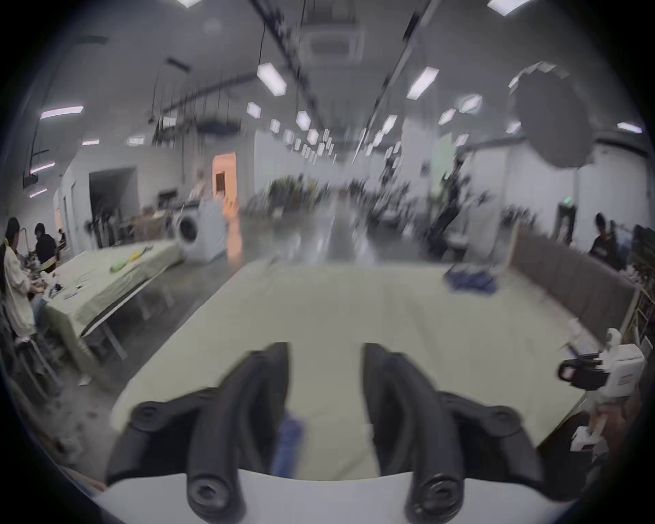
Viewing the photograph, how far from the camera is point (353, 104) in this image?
6.33m

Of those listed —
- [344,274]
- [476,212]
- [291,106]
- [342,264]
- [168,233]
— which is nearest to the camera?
[344,274]

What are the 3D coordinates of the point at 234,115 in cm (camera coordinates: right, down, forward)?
(-389.3, -617.2, 597.8)

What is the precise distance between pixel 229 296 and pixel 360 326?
1.930 feet

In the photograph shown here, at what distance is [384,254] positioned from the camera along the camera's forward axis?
2.79 m

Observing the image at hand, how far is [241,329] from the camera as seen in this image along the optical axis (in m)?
0.61

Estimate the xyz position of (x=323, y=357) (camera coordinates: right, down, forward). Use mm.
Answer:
(-10, 272, 512)

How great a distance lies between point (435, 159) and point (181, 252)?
16.490 feet

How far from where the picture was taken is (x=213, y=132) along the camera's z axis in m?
5.03

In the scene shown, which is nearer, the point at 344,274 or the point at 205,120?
the point at 344,274

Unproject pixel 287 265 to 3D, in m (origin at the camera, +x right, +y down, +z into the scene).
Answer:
(-0.243, 0.017, 1.153)

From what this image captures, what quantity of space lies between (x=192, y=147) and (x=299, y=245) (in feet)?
21.55

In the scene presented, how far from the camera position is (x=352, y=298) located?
818mm

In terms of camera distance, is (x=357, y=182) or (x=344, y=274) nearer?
(x=344, y=274)

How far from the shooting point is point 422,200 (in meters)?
3.70

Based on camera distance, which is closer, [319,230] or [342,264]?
[342,264]

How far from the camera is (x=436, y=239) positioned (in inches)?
97.71

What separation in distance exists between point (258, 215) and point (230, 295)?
20.813ft

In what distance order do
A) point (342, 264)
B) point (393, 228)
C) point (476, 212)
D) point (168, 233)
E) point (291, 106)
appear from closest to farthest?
point (342, 264) → point (168, 233) → point (476, 212) → point (393, 228) → point (291, 106)

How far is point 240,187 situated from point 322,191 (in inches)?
129.92

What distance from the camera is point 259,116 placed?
614.4 centimetres

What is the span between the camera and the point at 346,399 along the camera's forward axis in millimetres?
381

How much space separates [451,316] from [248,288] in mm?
920
